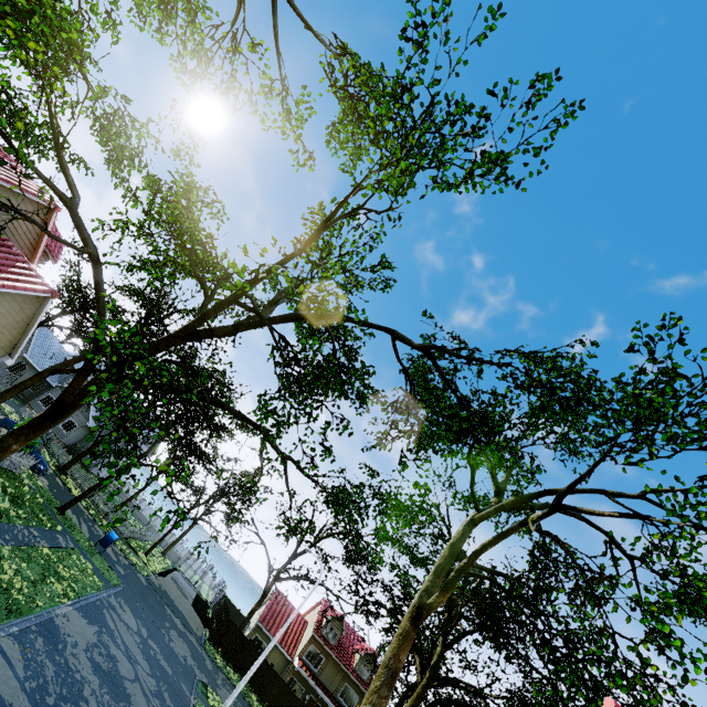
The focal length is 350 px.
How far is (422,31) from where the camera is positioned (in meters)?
5.34

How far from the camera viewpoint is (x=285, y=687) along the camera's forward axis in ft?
102

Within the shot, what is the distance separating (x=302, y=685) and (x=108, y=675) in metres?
31.7

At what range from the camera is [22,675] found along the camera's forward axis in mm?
8891

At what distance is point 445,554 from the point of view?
803 inches

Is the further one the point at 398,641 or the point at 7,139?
the point at 398,641

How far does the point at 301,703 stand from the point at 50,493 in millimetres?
27443

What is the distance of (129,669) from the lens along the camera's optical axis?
554 inches

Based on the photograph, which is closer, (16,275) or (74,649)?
(74,649)

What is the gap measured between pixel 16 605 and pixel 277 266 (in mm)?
14021

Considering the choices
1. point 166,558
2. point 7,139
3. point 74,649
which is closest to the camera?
point 7,139

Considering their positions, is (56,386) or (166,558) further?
(166,558)

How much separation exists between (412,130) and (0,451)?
9795 millimetres

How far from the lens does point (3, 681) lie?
8250 mm

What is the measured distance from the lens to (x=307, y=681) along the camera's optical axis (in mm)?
35500

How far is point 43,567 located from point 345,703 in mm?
36334

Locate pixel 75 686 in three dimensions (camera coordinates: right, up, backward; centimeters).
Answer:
(-815, -977, -1037)

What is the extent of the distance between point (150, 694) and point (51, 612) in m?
5.42

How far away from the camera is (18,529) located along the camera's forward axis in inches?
577

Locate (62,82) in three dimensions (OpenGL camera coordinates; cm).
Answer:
(-470, 438, -571)

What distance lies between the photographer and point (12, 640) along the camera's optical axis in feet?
31.5

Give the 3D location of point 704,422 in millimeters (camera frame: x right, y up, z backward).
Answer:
(12232, -2408, -12328)

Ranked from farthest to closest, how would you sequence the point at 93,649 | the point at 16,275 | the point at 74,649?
the point at 16,275, the point at 93,649, the point at 74,649
